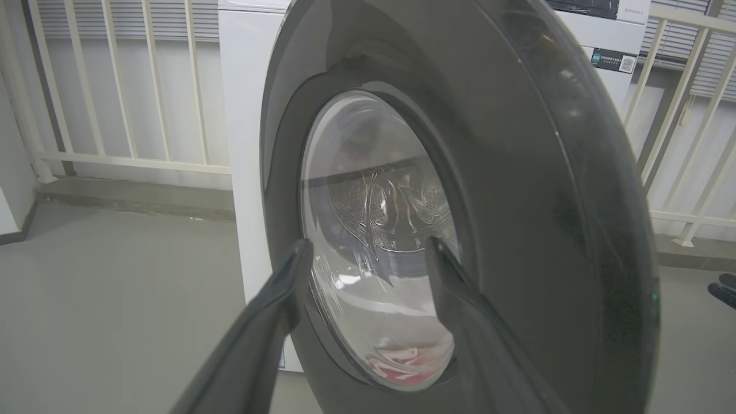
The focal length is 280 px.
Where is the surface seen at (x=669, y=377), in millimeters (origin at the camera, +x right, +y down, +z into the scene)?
(913, 478, 786)

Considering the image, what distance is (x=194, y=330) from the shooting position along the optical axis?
689 millimetres

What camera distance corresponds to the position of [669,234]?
1346 mm

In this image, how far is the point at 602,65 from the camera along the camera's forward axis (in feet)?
1.26

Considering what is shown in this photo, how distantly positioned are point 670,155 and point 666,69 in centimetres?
38.8

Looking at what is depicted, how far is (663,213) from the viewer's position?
129.9cm

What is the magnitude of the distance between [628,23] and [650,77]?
1250mm

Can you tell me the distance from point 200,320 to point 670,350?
150.5 centimetres

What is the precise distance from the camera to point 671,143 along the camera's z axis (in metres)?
1.21

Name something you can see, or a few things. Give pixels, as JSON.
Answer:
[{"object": "white railing", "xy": [119, 86]}, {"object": "door", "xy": [546, 189]}]

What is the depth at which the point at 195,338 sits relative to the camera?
672 millimetres

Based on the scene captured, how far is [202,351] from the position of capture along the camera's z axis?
2.106 feet

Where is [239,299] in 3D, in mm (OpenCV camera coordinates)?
(-380, 230, 803)

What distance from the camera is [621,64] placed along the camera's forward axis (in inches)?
14.98
